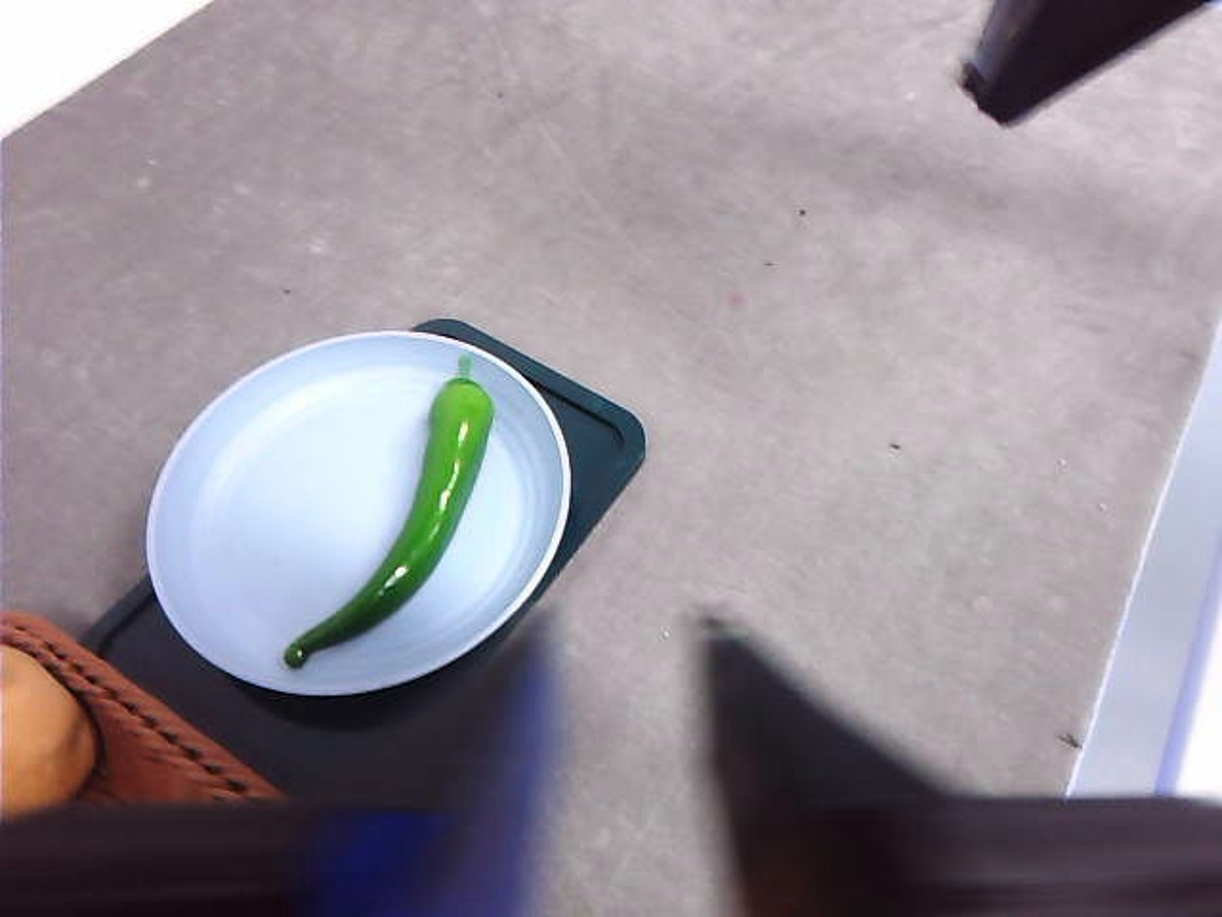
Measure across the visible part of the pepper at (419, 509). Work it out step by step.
Real size ≈ 14.8 cm
Edges: (339, 645), (488, 394)
Apparent size = √((488 − 339)² + (645 − 394)²) = 292 px
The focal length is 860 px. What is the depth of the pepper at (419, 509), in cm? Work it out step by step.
Distance from the camera = focal length × real size / apparent size = 860 × 14.8 / 292 = 43.6 cm
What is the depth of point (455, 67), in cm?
64.5
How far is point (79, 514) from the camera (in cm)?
45.2
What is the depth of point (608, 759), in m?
0.378
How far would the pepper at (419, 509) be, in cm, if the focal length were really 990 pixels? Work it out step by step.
Distance from the camera = focal length × real size / apparent size = 990 × 14.8 / 292 = 50.2 cm
